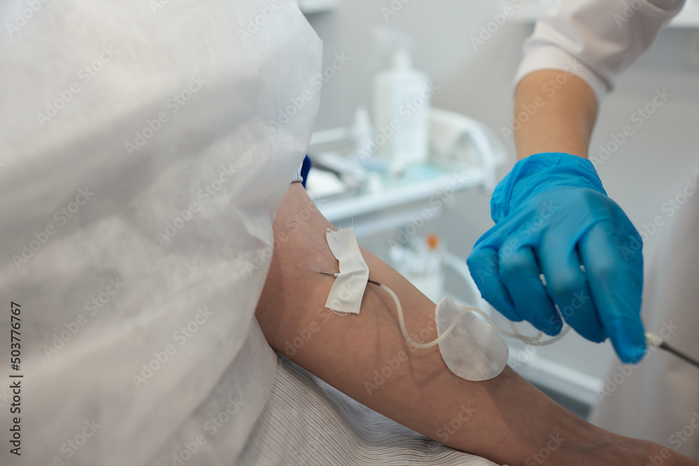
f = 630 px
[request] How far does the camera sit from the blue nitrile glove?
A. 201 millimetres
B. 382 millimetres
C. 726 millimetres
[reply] B
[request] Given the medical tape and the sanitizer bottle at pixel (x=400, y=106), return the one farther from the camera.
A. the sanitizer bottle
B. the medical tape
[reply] A
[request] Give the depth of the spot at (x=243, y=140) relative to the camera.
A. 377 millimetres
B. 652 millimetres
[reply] A
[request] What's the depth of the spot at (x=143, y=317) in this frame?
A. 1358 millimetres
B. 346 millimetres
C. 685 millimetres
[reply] B
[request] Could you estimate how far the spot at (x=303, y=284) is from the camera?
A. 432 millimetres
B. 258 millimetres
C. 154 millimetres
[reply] A
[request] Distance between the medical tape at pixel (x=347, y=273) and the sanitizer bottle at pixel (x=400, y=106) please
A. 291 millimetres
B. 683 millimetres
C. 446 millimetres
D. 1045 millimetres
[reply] B
